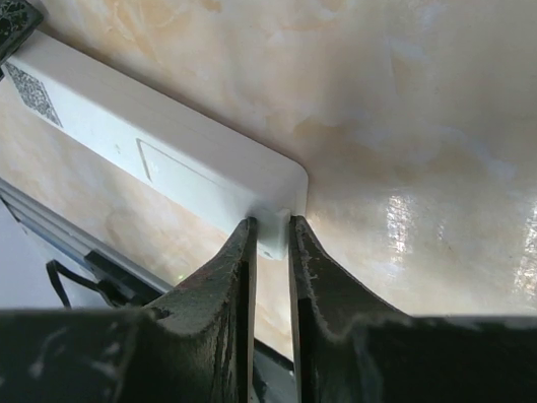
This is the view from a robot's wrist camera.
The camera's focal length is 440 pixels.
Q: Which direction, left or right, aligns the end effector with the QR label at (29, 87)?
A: left
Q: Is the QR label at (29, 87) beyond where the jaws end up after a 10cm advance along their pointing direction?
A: no
